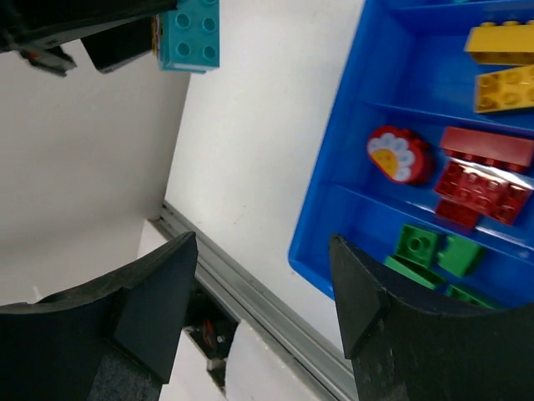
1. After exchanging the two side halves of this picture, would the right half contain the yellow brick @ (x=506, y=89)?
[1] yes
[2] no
2
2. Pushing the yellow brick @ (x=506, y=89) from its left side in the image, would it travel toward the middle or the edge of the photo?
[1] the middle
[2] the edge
2
